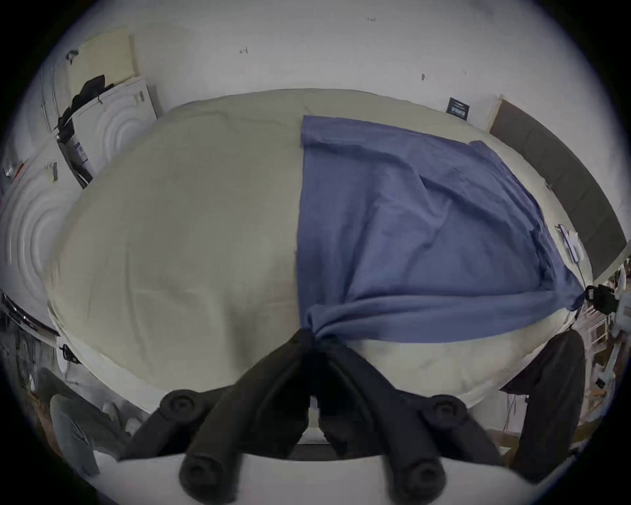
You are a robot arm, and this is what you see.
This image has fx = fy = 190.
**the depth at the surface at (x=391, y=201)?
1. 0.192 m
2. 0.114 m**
1

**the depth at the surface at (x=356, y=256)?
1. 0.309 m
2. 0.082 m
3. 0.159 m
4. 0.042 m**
3

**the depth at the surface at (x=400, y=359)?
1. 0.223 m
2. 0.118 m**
2

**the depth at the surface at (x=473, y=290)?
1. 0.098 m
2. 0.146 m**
2

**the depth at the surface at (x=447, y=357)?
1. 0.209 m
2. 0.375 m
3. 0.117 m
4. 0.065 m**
3

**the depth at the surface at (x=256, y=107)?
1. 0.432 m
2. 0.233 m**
1

